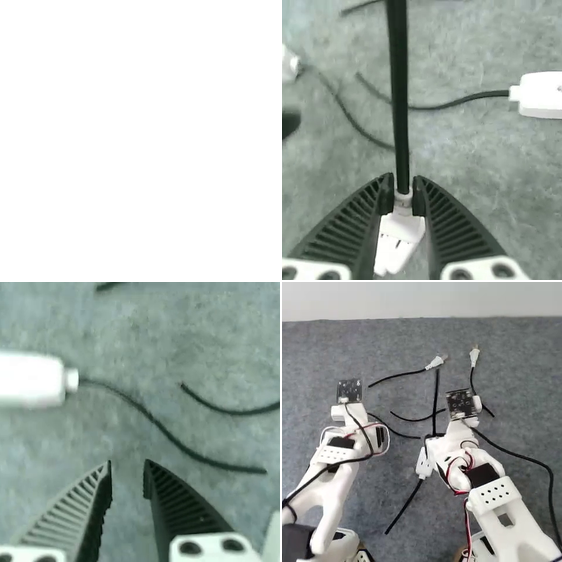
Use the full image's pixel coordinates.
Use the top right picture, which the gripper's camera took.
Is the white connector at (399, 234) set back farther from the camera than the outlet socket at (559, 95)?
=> No.
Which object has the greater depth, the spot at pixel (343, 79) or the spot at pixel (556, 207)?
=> The spot at pixel (343, 79).
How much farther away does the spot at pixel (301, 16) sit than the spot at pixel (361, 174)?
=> Approximately 6.5 centimeters.
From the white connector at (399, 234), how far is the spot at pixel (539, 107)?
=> Approximately 12.5 centimeters.
